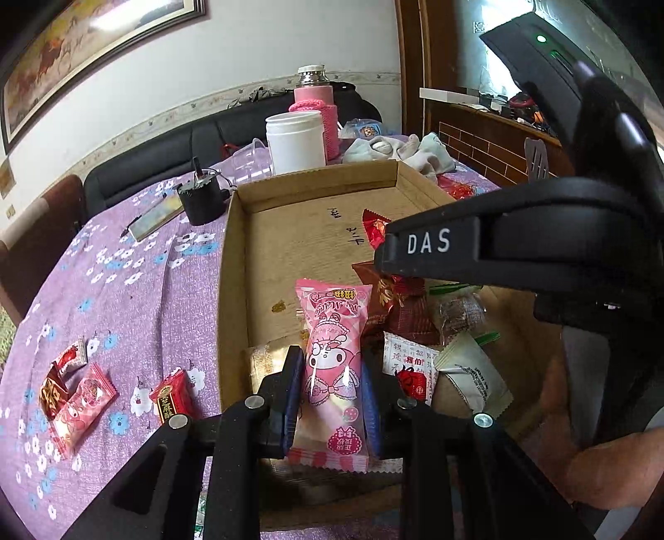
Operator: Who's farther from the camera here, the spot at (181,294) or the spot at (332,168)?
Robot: spot at (332,168)
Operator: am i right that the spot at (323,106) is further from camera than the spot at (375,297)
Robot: yes
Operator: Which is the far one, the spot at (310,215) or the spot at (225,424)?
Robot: spot at (310,215)
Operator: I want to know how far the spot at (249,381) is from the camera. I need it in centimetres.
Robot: 13.9
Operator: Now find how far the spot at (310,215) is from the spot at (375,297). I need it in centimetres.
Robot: 14.5
